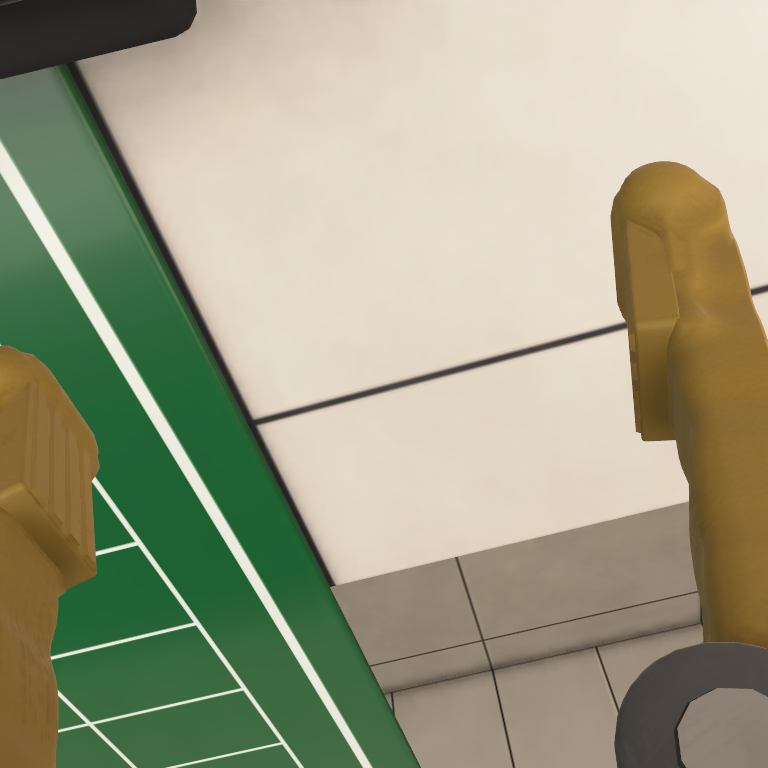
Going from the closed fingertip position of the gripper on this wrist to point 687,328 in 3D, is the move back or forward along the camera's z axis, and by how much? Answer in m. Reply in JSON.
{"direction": "back", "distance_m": 0.043}

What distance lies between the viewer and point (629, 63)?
22.7 cm

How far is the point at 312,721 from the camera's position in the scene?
427 millimetres

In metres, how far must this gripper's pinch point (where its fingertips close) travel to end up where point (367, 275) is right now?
0.132

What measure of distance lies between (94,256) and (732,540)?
0.223 metres

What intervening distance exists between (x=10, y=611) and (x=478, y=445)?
241mm

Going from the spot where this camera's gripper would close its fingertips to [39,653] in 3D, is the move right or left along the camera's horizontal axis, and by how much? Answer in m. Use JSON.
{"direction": "left", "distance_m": 0.036}

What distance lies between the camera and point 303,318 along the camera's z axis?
0.273 m

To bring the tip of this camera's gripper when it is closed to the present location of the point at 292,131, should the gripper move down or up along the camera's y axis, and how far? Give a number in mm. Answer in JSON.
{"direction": "up", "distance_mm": 68}

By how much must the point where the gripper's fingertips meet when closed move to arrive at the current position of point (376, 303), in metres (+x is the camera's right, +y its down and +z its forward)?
(0.007, -0.018, 0.137)

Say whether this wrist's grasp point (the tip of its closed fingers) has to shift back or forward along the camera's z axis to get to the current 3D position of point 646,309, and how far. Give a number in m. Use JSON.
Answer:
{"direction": "back", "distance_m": 0.039}

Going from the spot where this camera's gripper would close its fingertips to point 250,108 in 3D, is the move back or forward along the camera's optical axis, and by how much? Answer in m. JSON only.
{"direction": "forward", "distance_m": 0.091}

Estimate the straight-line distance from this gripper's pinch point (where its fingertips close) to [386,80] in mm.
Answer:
121

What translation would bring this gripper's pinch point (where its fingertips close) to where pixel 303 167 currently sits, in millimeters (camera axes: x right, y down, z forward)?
(-17, -59, 104)

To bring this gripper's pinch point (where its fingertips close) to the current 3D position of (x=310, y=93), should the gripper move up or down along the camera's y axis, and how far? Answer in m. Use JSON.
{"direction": "up", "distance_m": 0.077}

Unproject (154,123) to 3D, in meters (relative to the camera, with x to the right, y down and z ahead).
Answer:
(-0.071, -0.080, 0.227)

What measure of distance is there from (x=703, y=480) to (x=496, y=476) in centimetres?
25.7

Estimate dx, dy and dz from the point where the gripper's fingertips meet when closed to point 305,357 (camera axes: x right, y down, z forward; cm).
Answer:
(-2.1, 0.1, 14.8)

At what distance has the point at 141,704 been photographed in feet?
1.319

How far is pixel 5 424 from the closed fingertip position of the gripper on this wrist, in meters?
0.057
